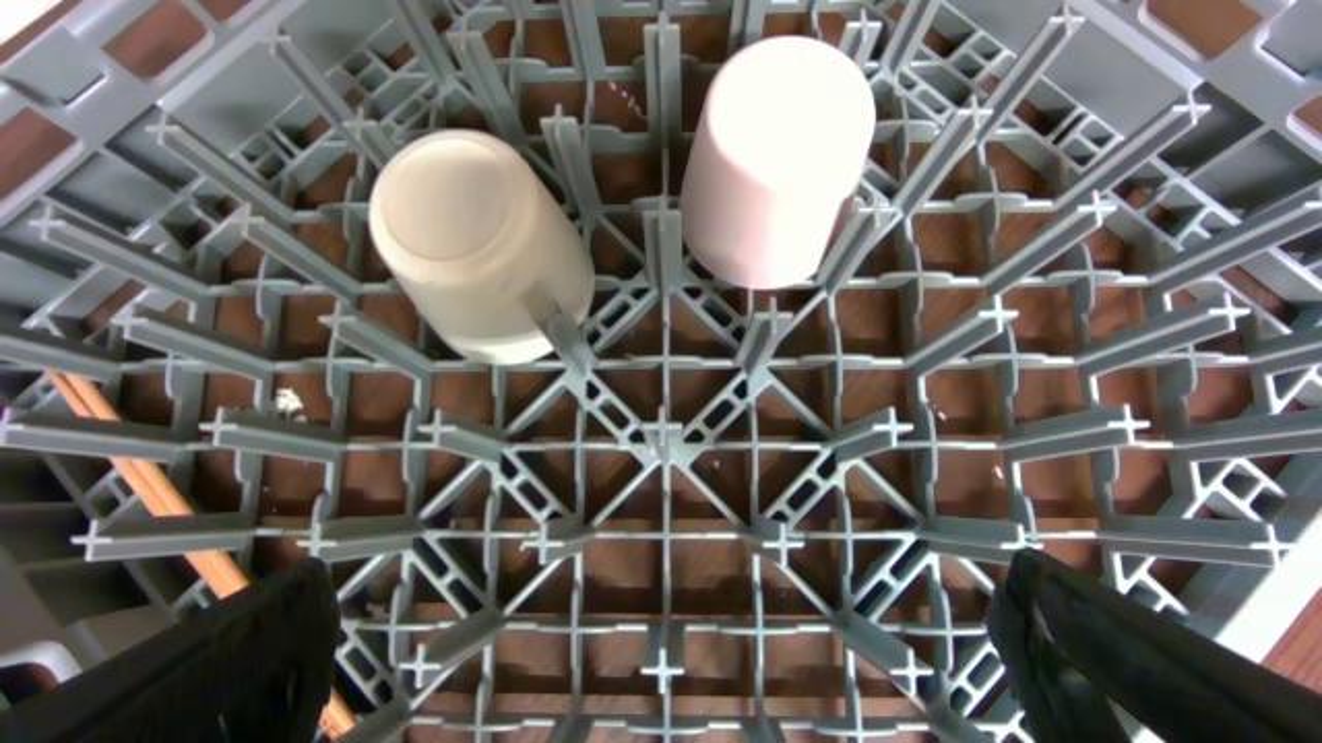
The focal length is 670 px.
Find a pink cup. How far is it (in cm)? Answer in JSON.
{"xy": [775, 153], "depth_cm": 22.5}
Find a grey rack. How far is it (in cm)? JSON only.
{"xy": [662, 442], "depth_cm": 28.7}
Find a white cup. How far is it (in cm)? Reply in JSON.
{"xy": [480, 246], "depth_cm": 21.7}
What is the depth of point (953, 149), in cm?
25.9
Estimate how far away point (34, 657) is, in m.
0.23
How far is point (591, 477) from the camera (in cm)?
30.0
